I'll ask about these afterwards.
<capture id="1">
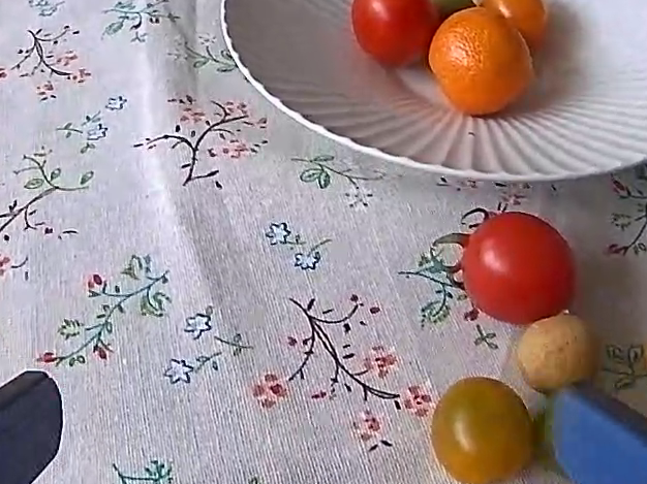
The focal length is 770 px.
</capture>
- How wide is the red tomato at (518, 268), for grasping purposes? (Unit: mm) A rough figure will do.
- 35 millimetres
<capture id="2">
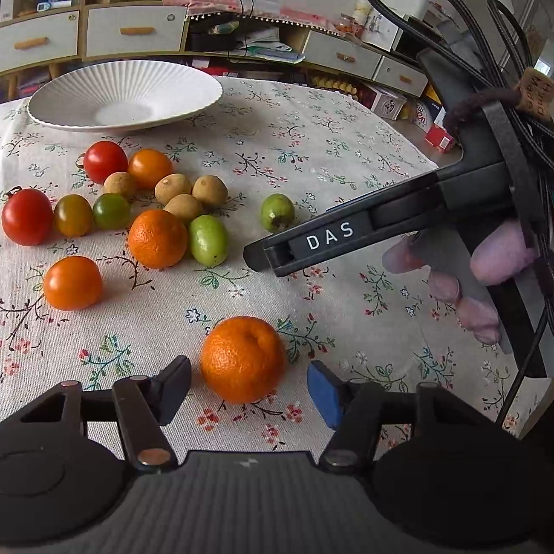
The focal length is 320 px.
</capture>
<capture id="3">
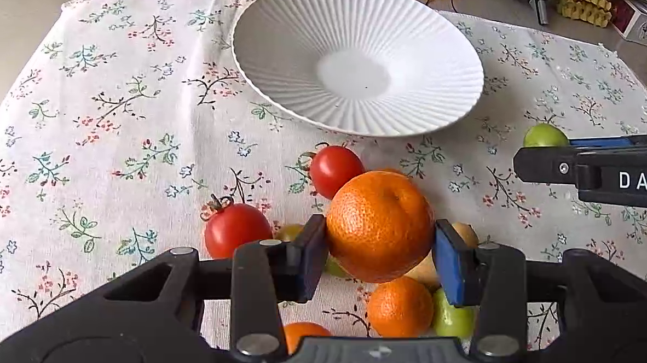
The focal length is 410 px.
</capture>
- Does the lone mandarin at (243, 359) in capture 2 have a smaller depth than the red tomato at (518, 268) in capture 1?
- yes
